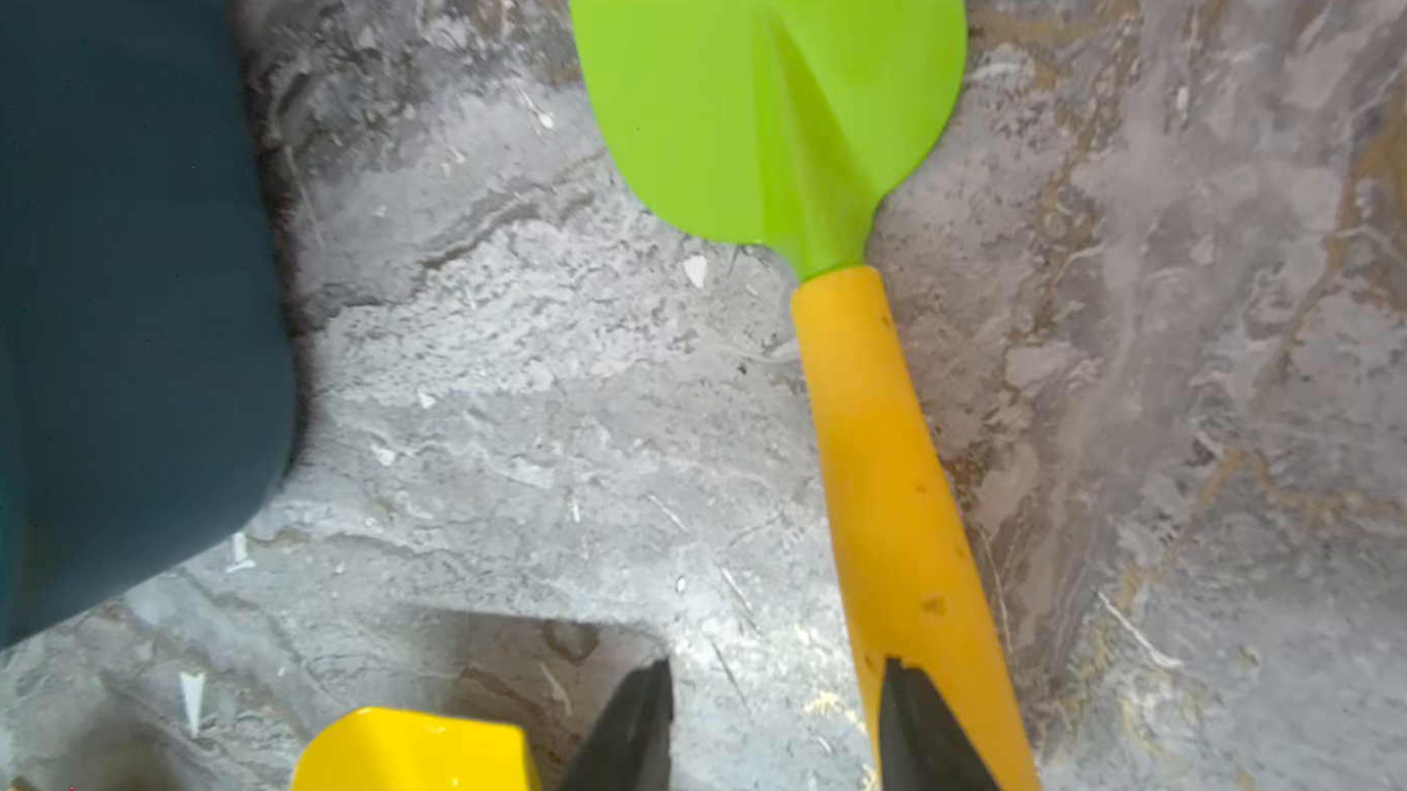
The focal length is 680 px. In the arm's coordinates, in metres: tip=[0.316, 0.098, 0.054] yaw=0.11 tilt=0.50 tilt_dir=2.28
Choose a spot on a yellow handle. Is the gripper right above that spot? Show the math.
Yellow handle: pixel (913, 592)
Spot straight below the gripper: (825, 623)
Offset right in the picture ~ 0.015 m
Offset up in the picture ~ 0.009 m
Picture right, in the arm's axes = (cos(yaw), sin(yaw)) = (cos(0.11), sin(0.11)) = (0.994, 0.110)
Picture up, in the arm's axes = (-sin(yaw), cos(yaw)) = (-0.110, 0.994)
Move = offset right * picture right + offset up * picture up = 0.015 * (0.994, 0.110) + 0.009 * (-0.110, 0.994) = (0.014, 0.011) m
Target = tip + move = (0.316, 0.098) + (0.014, 0.011) = (0.330, 0.109) m
Length of the move = sqrt(0.014**2 + 0.011**2) = 0.018 m
Lined up (within 0.02 m)? 0.018 < 0.02, so yes
